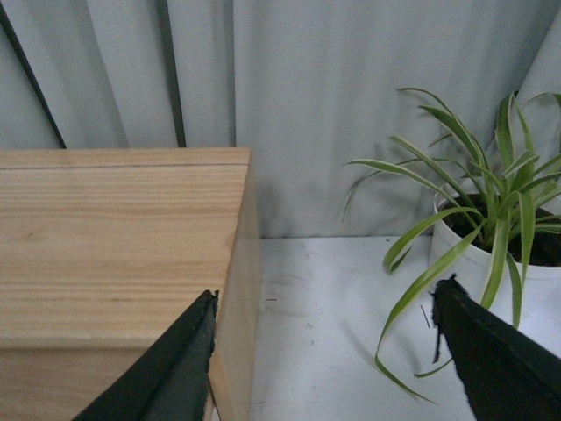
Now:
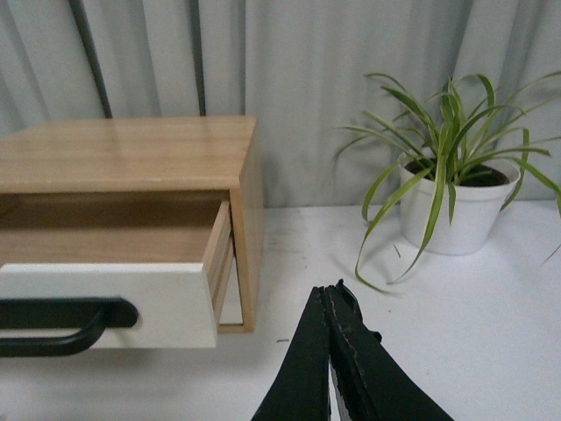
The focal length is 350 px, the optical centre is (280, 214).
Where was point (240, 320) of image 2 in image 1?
out of view
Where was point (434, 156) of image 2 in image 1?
[477, 193]
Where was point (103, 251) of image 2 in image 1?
[22, 403]
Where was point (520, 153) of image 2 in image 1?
out of view
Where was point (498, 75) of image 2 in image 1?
out of view
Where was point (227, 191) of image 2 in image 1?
hidden
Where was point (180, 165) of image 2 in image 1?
[126, 291]
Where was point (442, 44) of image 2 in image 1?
[507, 48]
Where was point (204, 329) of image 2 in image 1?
out of view
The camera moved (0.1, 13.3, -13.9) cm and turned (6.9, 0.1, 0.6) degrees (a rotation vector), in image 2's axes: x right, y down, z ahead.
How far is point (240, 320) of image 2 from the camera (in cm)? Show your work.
Same point in image 1: out of view, so can't triangulate
Depth by eye ≈ 43.1 cm
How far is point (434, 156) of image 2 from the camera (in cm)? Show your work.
Same point in image 1: (477, 193)
Lens distortion: small
Without the rotation = (477, 193) rotated by (-6.9, -0.1, -0.6) degrees = (476, 233)
Parallax in y = 233 - 156 = 77 px
Pixels from centre = 233 - 214 = 19 px
Depth = (focal length × move down - pixels from centre × move ahead) / parallax = (350 × 13.3 - 19 × (-13.9)) / 77 = (4655 - (-264.1)) / 77 = 4919.1 / 77 = 63.9 cm
